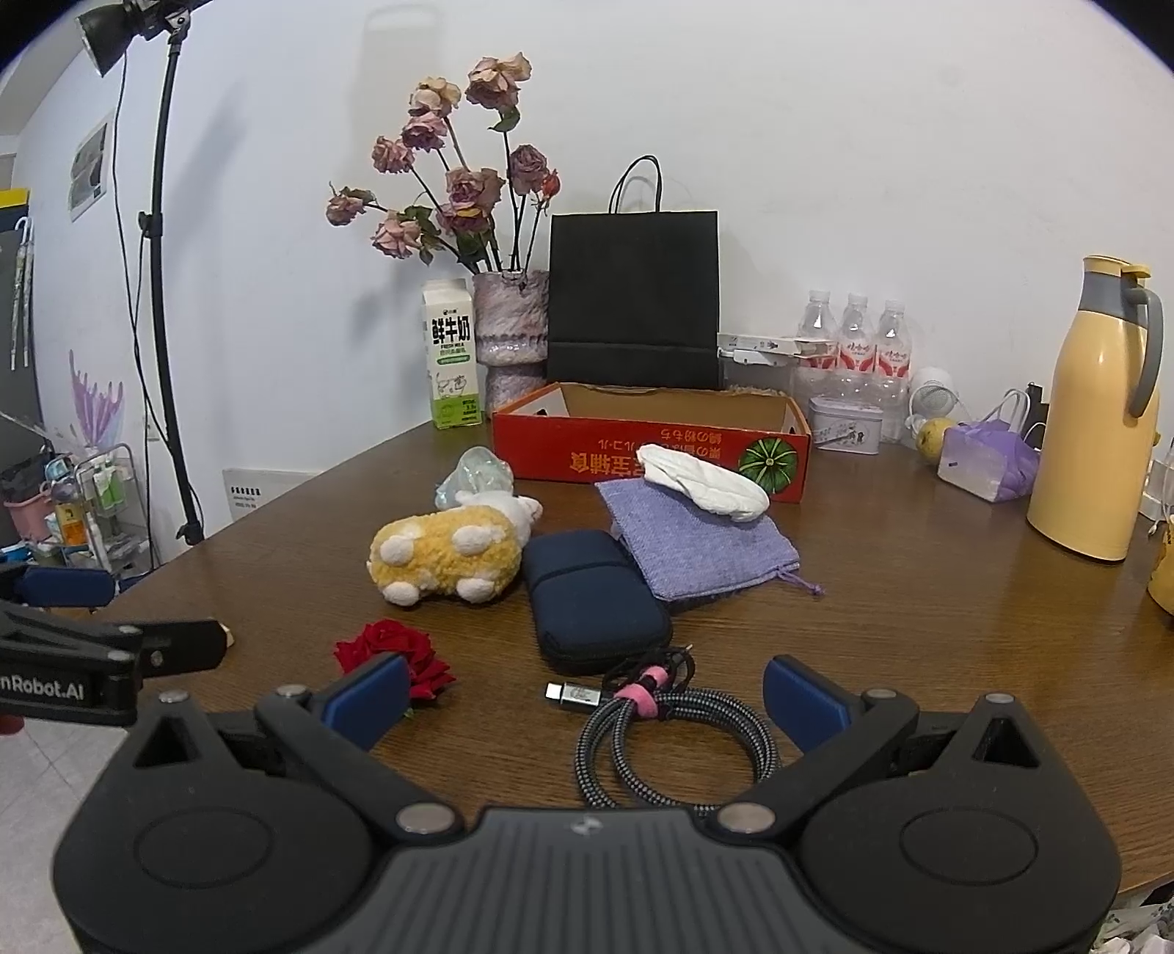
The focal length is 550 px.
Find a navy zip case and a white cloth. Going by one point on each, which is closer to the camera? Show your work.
Navy zip case: pixel (591, 602), depth ≈ 30.7 cm
White cloth: pixel (705, 481), depth ≈ 38.5 cm
Compare the depths: 30.7 < 38.5
Closer: navy zip case
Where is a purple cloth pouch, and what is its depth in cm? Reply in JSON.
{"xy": [694, 536], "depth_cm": 36.2}
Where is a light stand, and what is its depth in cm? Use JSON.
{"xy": [159, 293], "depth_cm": 64.5}
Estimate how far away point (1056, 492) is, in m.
0.416
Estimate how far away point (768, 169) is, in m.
0.691
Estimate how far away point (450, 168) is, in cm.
80.7
